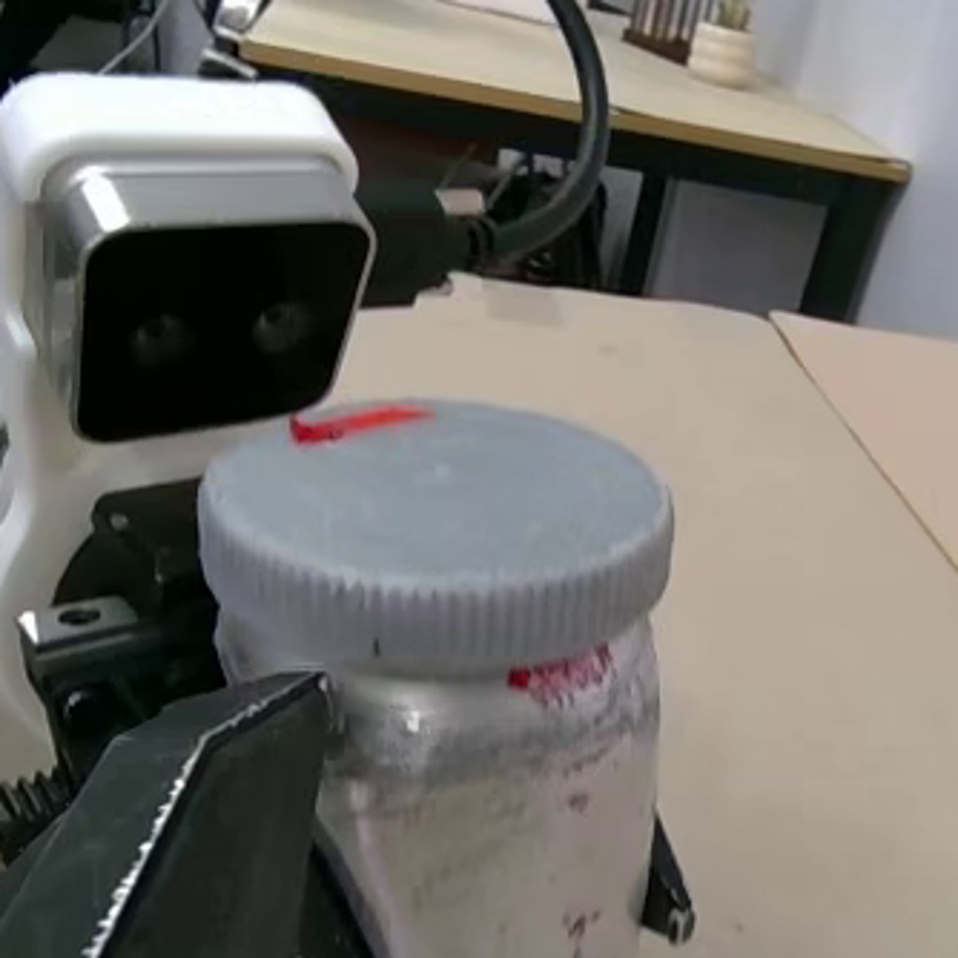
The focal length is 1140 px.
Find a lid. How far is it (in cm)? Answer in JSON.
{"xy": [437, 534], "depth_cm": 12.0}
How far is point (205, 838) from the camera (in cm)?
7.0
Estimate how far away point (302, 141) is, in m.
0.152
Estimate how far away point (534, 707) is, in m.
0.118
